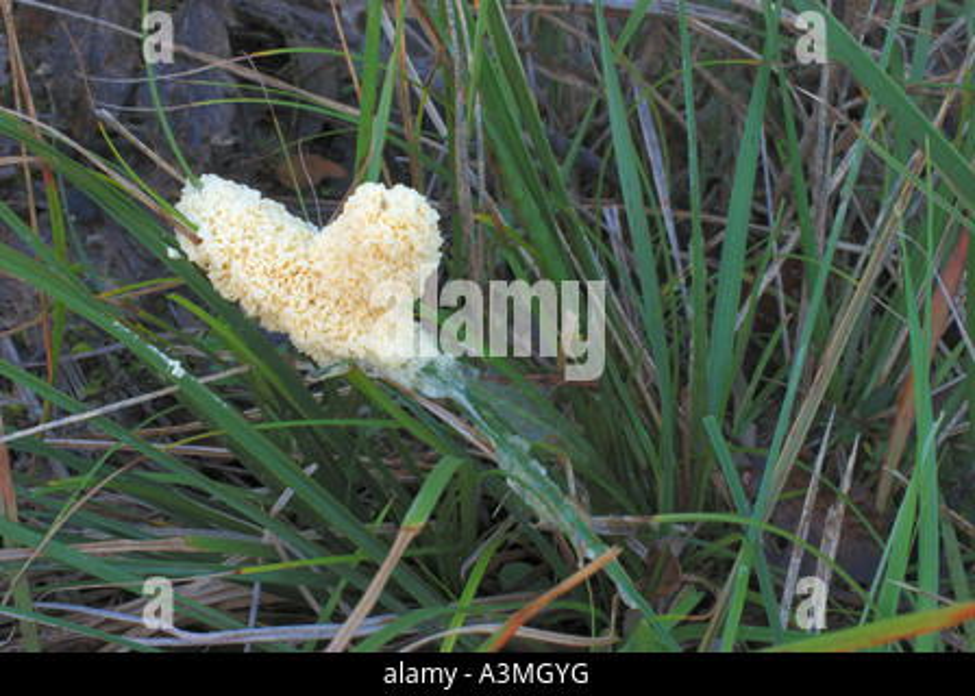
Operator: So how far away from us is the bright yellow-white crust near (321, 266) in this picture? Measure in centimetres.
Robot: ~25.2 cm.
